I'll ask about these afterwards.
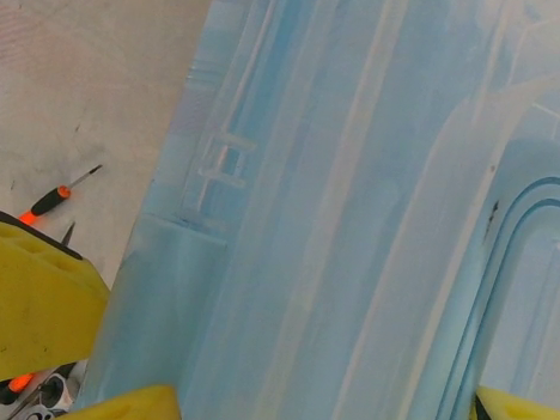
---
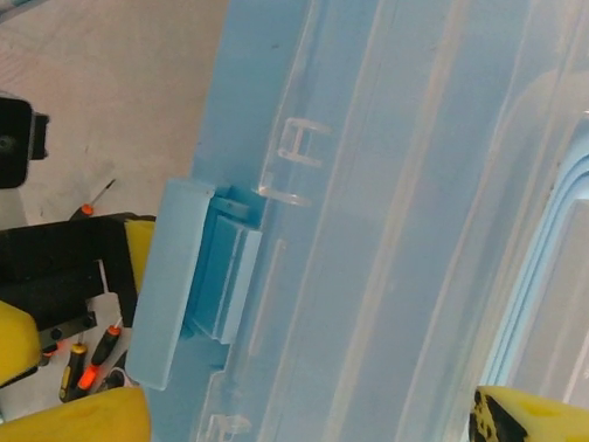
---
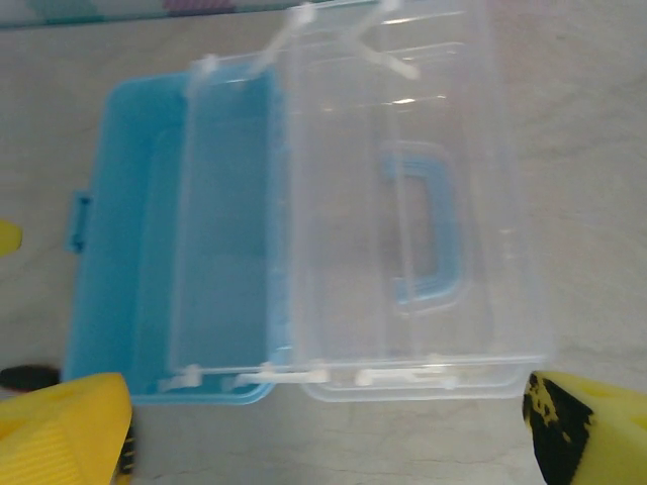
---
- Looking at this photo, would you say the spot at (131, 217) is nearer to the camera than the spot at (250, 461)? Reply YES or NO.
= NO
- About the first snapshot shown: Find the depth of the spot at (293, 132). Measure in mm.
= 103
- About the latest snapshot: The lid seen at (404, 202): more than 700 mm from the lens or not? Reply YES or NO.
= NO
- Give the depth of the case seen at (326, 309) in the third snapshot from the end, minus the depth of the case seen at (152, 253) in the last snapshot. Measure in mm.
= -269
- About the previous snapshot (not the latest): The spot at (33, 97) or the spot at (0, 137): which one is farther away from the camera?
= spot at (33, 97)
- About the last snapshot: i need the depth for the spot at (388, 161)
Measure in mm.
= 361
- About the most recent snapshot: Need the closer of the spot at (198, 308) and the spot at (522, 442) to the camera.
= spot at (522, 442)
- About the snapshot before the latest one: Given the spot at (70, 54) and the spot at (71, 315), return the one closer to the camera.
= spot at (71, 315)
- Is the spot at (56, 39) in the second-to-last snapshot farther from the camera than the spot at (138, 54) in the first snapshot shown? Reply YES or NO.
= YES
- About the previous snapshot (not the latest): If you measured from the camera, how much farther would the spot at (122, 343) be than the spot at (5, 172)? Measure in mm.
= 221
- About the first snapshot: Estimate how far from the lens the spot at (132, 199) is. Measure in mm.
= 392
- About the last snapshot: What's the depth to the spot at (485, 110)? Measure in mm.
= 361
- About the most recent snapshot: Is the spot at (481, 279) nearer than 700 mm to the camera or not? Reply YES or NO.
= YES
